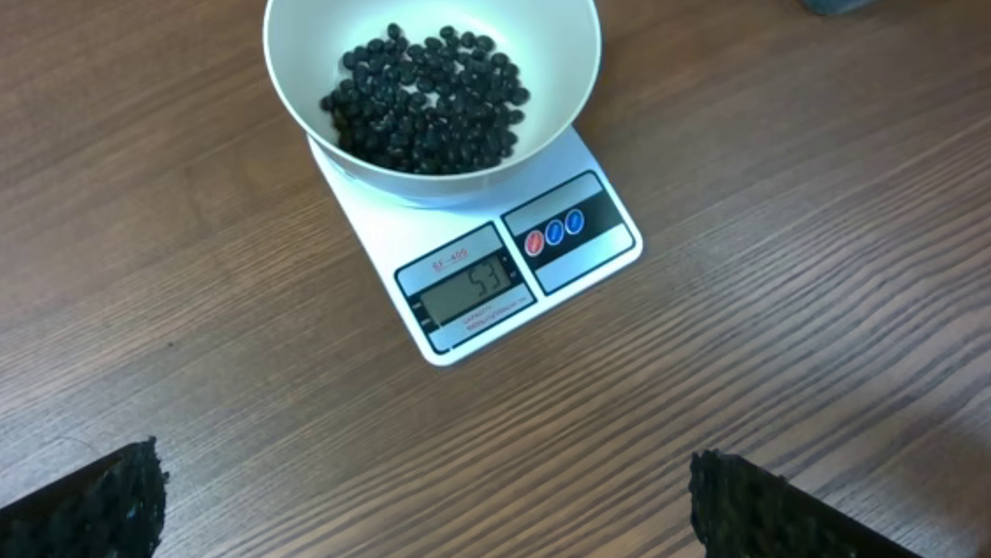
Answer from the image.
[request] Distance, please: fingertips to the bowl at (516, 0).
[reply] Something like 12.1 in.
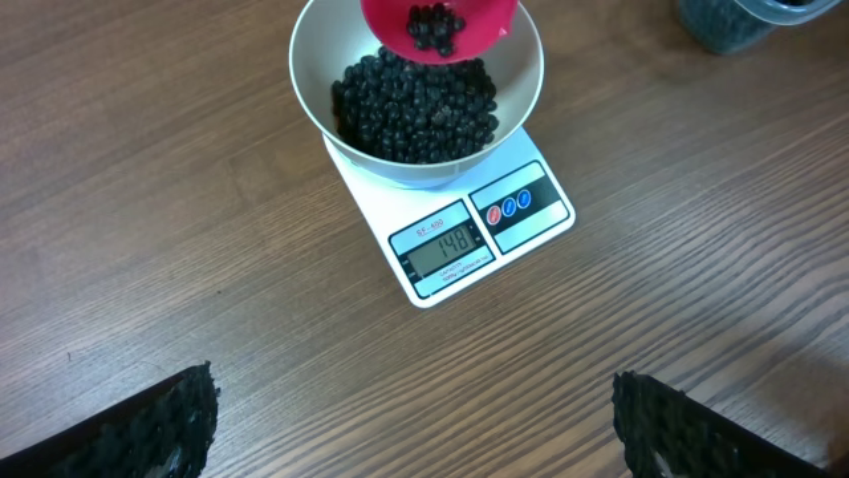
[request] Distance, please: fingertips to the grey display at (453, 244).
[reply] Something like 9.5 in.
